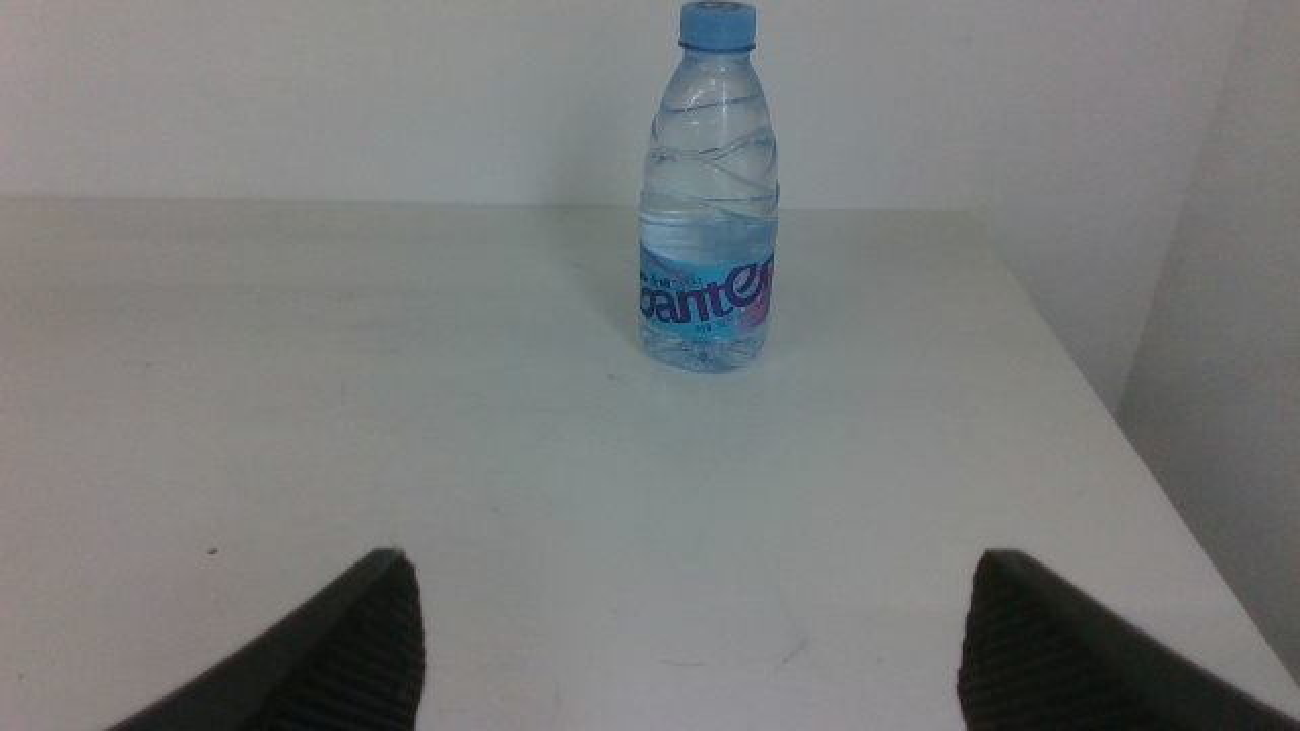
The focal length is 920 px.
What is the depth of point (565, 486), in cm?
38.2
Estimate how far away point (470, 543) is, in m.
0.352
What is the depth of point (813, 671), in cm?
29.9
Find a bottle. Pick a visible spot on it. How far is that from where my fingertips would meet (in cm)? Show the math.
Where the fingertips would meet: pixel (701, 609), depth ≈ 11.9 cm
Bottle: pixel (711, 191), depth ≈ 40.8 cm
Ahead = object depth - fingertip depth = 40.8 - 11.9 = 28.9 cm
Right of the fingertips ≈ 2.1 cm
Down from the fingertips ≈ -10.8 cm
Distance = sqrt(ahead^2 + right^2 + down^2) = sqrt(28.9^2 + 2.1^2 + (-10.8)^2) = 30.9 cm
